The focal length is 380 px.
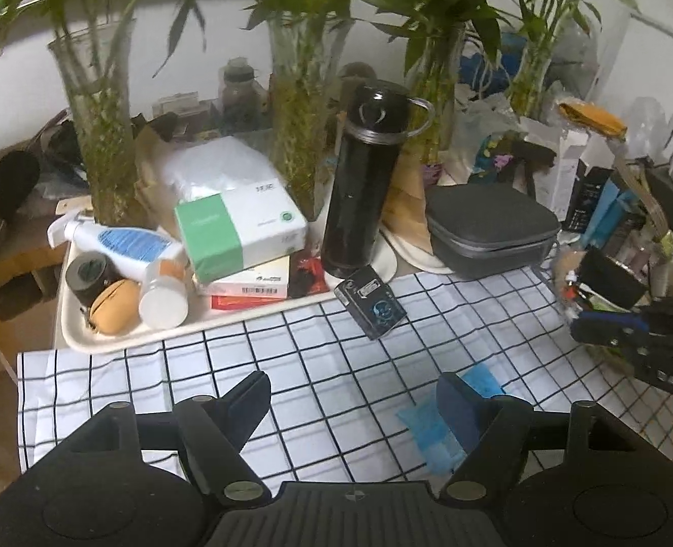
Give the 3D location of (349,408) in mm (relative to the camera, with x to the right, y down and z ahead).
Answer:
(13, 133, 357)

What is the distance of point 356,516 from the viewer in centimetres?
5.2

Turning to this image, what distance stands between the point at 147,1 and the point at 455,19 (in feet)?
2.34

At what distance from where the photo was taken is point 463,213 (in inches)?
19.45

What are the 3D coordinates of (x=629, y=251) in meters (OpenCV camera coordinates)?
(0.515, -0.046, 0.520)

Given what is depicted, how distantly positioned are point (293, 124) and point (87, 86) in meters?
0.27

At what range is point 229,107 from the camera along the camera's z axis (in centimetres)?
75.3

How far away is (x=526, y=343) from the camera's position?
17.20 inches

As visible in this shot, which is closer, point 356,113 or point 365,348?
point 356,113

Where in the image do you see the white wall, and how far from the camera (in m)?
(236,21), 0.751 m

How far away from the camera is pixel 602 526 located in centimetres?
3.8

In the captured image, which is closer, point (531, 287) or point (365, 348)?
point (365, 348)

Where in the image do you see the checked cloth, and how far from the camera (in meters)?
[306,360], 0.388 meters

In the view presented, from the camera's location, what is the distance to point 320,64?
0.41 m

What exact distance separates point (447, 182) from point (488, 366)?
37.7 cm

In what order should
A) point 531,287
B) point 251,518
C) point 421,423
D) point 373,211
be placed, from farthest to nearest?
1. point 531,287
2. point 373,211
3. point 421,423
4. point 251,518

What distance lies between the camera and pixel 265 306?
0.42 meters

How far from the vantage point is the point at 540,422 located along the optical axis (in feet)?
0.26

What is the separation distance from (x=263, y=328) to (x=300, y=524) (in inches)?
14.63
